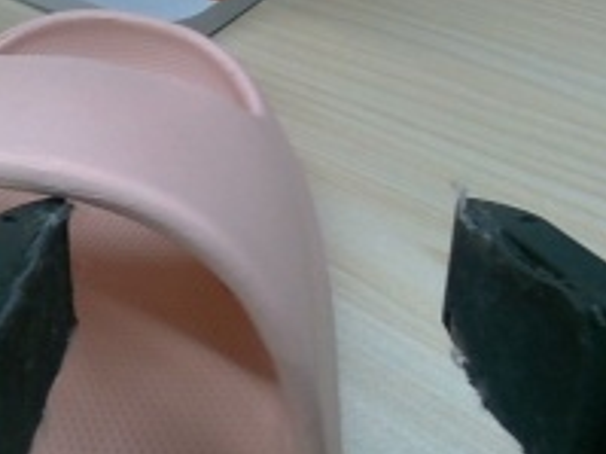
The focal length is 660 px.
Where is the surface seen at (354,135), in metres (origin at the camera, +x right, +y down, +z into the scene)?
(0.017, -0.032, 0.231)

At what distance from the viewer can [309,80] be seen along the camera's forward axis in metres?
0.251

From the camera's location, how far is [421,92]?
252 mm

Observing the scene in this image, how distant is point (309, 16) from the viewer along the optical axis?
283 mm

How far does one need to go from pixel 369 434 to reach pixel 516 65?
171 millimetres

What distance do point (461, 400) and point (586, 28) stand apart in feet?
0.641

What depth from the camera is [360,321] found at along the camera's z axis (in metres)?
0.179

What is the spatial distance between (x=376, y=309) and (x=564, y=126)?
0.363 feet

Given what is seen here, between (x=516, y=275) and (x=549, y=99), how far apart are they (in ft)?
0.623

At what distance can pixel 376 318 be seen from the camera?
180 millimetres

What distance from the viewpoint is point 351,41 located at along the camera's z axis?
0.895 ft

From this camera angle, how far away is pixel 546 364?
8.0 cm

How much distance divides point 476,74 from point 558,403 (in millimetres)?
205

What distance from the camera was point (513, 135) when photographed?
23.9 centimetres

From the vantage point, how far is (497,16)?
0.296m

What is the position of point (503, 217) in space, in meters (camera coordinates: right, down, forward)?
(0.027, -0.001, 0.095)

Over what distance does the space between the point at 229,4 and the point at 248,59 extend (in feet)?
0.090

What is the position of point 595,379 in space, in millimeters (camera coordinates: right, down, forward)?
(29, 15, 73)
